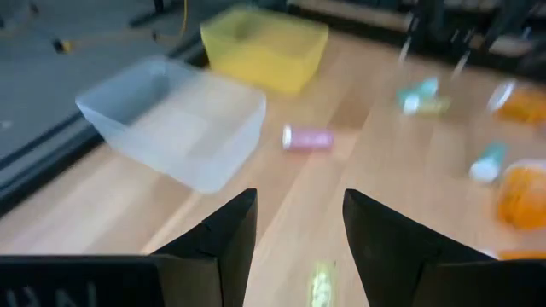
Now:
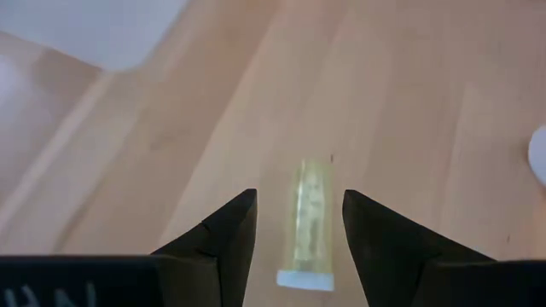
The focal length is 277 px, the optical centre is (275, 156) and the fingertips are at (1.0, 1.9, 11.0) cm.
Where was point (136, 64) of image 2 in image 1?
[216, 190]
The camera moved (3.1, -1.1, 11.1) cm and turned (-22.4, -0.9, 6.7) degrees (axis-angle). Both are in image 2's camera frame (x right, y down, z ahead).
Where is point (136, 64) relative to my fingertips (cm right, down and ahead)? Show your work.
Same point in image 1: (216, 190)
Lens distortion: small
Corrected for the turn = (216, 190) rotated by (22.4, 0.9, -6.7) degrees = (217, 87)
Shift in x = 217 − 136 = 81 px
Pixels from centre = 217 − 275 = -58 px
Depth = (focal length × move right − pixels from centre × move ahead) ÷ shift = (277 × 3.1 − (-58) × 11.1) ÷ 81 = (858.7 − (-643.8)) ÷ 81 = 1502.5 ÷ 81 = 18.5 cm
Right of the camera = (x − centre x) × depth ÷ focal length = (136 − 275) × 18.5 ÷ 277 = -9.3 cm
Down from the camera = (y − centre y) × depth ÷ focal length = (64 − 156) × 18.5 ÷ 277 = -6.1 cm
From the fingertips = (right, down, depth) − fingertips = (-9.3, -6.1, 18.5) − (1.0, 1.9, 11.0) = (-10.3, -8.0, 7.5) cm
Between the fingers? no
